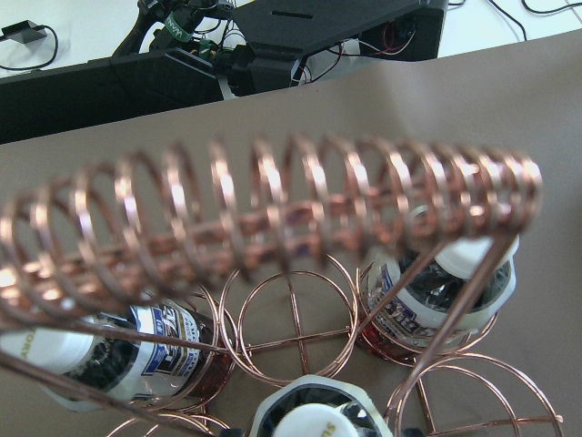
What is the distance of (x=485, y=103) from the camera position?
45.3 cm

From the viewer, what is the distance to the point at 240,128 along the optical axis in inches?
18.38

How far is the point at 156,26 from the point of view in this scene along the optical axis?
2.056 feet

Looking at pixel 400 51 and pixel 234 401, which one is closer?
pixel 234 401

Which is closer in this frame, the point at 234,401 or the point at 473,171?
the point at 473,171

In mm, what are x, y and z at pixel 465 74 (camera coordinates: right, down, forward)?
(194, -164, 472)

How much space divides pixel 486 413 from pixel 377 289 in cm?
18.2

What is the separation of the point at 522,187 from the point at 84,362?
180 millimetres

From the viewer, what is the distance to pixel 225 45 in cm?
64.4

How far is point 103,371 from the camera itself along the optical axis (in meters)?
0.185

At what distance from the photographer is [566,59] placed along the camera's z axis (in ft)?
1.538

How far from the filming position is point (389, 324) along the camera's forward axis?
0.793ft

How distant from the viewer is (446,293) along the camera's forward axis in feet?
0.616

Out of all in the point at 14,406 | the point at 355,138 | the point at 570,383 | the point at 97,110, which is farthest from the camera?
the point at 97,110

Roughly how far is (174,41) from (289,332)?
16.99 inches

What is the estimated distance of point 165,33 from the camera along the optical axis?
0.578 metres

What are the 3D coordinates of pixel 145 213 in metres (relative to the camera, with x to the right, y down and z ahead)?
(-0.148, -0.008, 0.431)

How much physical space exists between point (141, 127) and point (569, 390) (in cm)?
47.9

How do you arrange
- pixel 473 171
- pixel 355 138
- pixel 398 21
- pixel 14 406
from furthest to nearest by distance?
1. pixel 398 21
2. pixel 355 138
3. pixel 14 406
4. pixel 473 171

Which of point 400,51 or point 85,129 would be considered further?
point 400,51

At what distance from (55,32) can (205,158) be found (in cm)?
48.3

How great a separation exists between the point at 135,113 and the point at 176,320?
1.218 ft

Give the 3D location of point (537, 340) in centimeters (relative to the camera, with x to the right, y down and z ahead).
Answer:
(20.2, 9.8, 34.5)
